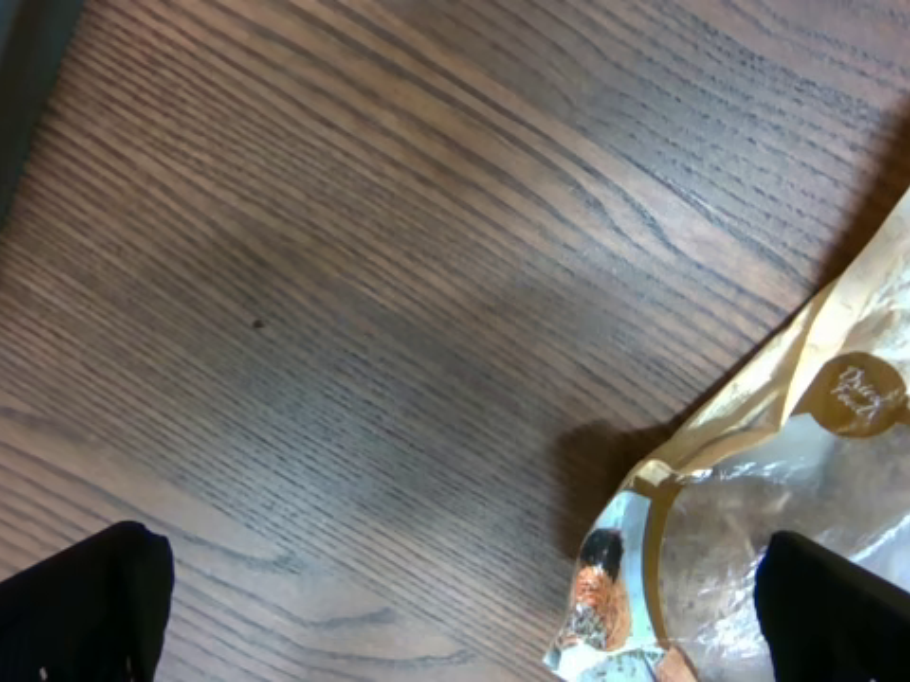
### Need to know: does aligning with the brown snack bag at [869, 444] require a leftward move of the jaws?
No

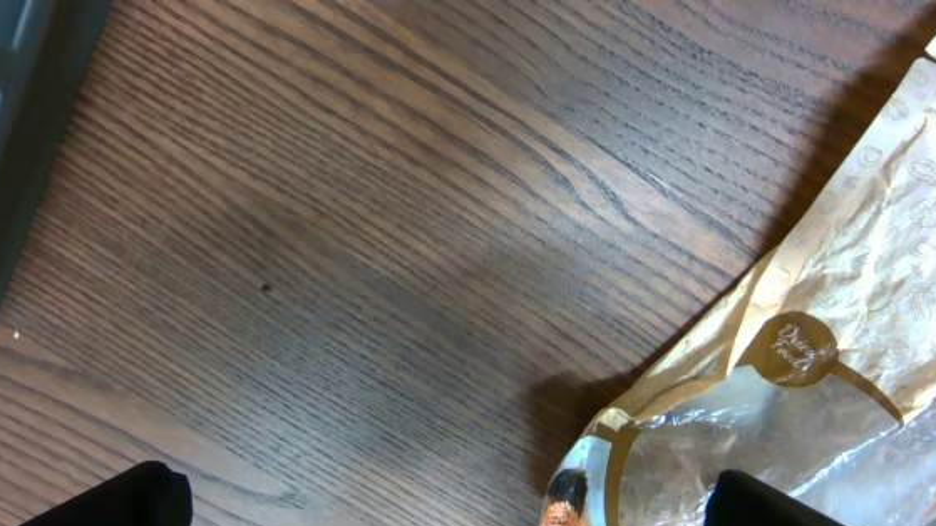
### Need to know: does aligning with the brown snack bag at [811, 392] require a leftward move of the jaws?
No

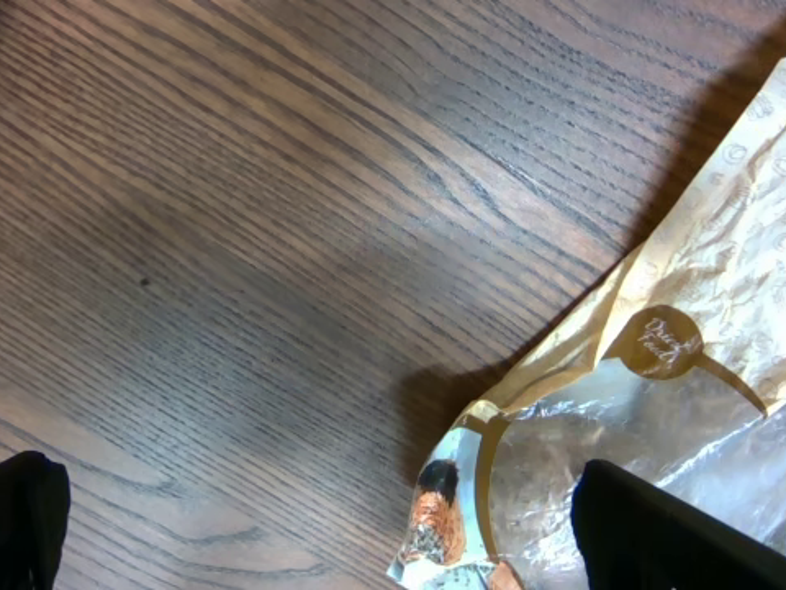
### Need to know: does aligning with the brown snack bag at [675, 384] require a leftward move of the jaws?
No

